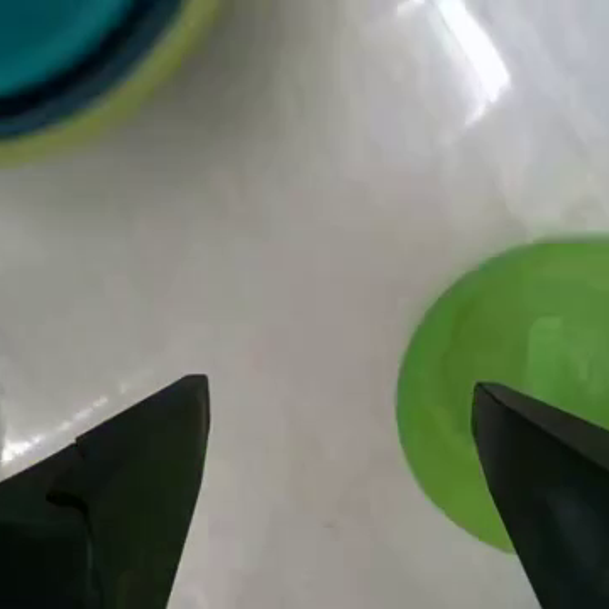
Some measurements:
what's the side-to-side gap from the fingers to the small bright green bowl at pixel x=587, y=381
[A] right: 10.1 centimeters
[B] left: 10.1 centimeters
Answer: A
Report the depth value at the small bright green bowl at pixel x=587, y=381.
[A] 9.8 centimeters
[B] 20.5 centimeters
Answer: B
